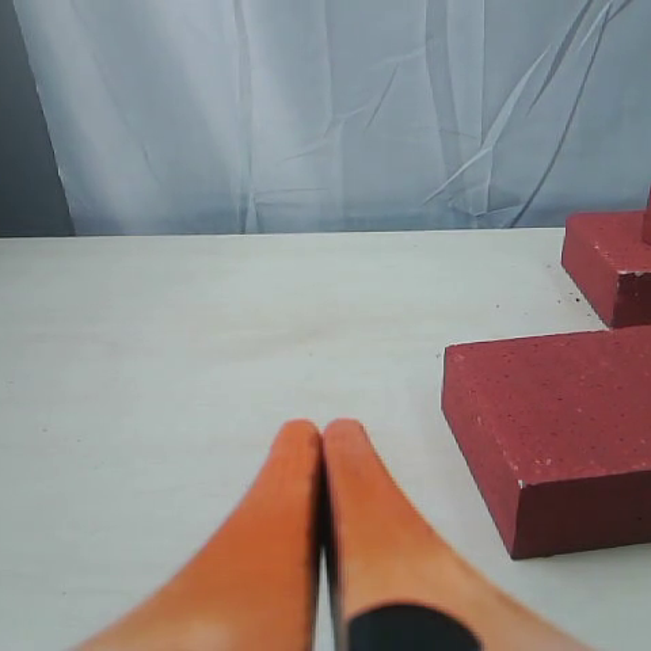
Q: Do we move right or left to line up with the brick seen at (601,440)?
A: Right
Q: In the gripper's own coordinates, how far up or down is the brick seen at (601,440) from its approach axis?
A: 4.3in down
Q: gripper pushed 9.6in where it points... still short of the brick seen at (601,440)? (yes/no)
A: No
